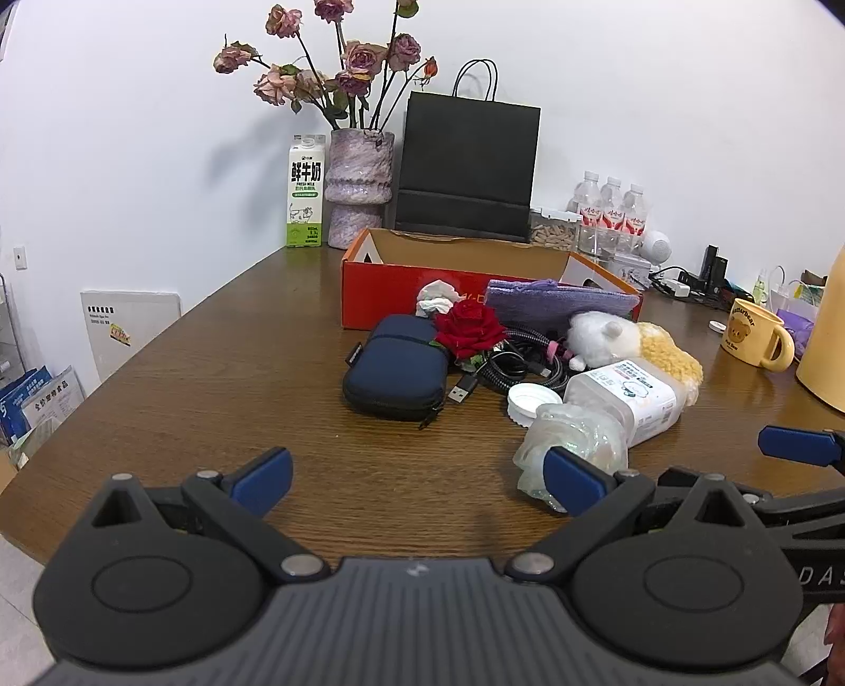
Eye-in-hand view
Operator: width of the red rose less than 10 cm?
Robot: Yes
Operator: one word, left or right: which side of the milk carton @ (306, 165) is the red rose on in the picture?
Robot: Right
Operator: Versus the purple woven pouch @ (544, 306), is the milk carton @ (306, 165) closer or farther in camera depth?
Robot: Farther
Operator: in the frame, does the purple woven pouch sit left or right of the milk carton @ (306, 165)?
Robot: Right
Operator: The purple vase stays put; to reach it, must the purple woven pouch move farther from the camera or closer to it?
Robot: Farther
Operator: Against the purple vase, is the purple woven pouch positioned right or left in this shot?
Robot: Right
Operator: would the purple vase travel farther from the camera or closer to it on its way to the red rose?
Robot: Closer
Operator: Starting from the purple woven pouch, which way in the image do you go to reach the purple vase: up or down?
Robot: Up
